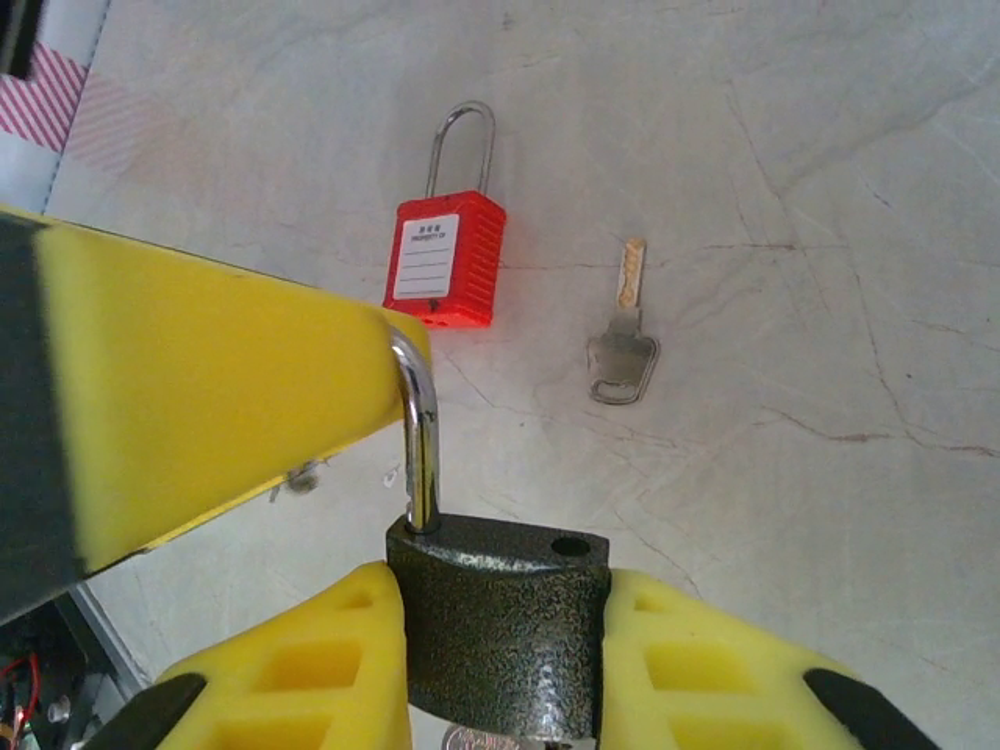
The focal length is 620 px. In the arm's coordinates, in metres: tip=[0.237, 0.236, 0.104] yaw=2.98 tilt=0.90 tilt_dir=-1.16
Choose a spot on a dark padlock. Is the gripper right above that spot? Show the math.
Dark padlock: pixel (505, 600)
Spot straight below the gripper: (502, 608)
Gap right in the image ~ 0.008 m
Gap up in the image ~ 0.002 m
Image right, in the arm's axes = (cos(yaw), sin(yaw)) = (cos(2.98), sin(2.98)) = (-0.987, 0.161)
Image up, in the arm's axes = (-sin(yaw), cos(yaw)) = (-0.161, -0.987)
Move = gap right * image right + gap up * image up = 0.008 * (-0.987, 0.161) + 0.002 * (-0.161, -0.987) = (-0.008, -0.001) m
Target = tip + move = (0.237, 0.236) + (-0.008, -0.001) = (0.229, 0.235) m
Length of the move = sqrt((-0.008)**2 + (-0.001)**2) = 0.008 m
Lined up (within 0.02 m)? 0.008 < 0.02, so yes
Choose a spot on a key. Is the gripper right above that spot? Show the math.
Key: pixel (622, 355)
Spot straight below the gripper: (502, 608)
Gap right in the image ~ -0.016 m, after correcting for the viewing angle (in raw pixels, the point is right of the landing spot)
Gap up in the image ~ 0.065 m
Image right, in the arm's axes = (cos(yaw), sin(yaw)) = (cos(2.98), sin(2.98)) = (-0.987, 0.161)
Image up, in the arm's axes = (-sin(yaw), cos(yaw)) = (-0.161, -0.987)
Move = gap right * image right + gap up * image up = -0.016 * (-0.987, 0.161) + 0.065 * (-0.161, -0.987) = (0.005, -0.067) m
Target = tip + move = (0.237, 0.236) + (0.005, -0.067) = (0.242, 0.169) m
Length of the move = sqrt(0.005**2 + (-0.067)**2) = 0.067 m
Lined up (within 0.02 m)? 0.067 >= 0.02, so no
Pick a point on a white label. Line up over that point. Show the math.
White label: pixel (422, 272)
Spot straight below the gripper: (502, 608)
Gap right in the image ~ -0.082 m
Gap up in the image ~ 0.103 m
Image right, in the arm's axes = (cos(yaw), sin(yaw)) = (cos(2.98), sin(2.98)) = (-0.987, 0.161)
Image up, in the arm's axes = (-sin(yaw), cos(yaw)) = (-0.161, -0.987)
Move = gap right * image right + gap up * image up = -0.082 * (-0.987, 0.161) + 0.103 * (-0.161, -0.987) = (0.064, -0.115) m
Target = tip + move = (0.237, 0.236) + (0.064, -0.115) = (0.301, 0.121) m
Length of the move = sqrt(0.064**2 + (-0.115)**2) = 0.132 m
Lined up before moving (within 0.02 m)? 0.132 >= 0.02, so no
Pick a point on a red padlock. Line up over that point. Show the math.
Red padlock: pixel (449, 235)
Spot straight below the gripper: (502, 608)
Gap right in the image ~ -0.068 m
Gap up in the image ~ 0.115 m
Image right, in the arm's axes = (cos(yaw), sin(yaw)) = (cos(2.98), sin(2.98)) = (-0.987, 0.161)
Image up, in the arm's axes = (-sin(yaw), cos(yaw)) = (-0.161, -0.987)
Move = gap right * image right + gap up * image up = -0.068 * (-0.987, 0.161) + 0.115 * (-0.161, -0.987) = (0.049, -0.124) m
Target = tip + move = (0.237, 0.236) + (0.049, -0.124) = (0.286, 0.112) m
Length of the move = sqrt(0.049**2 + (-0.124)**2) = 0.133 m
Lined up before moving (within 0.02 m)? 0.133 >= 0.02, so no
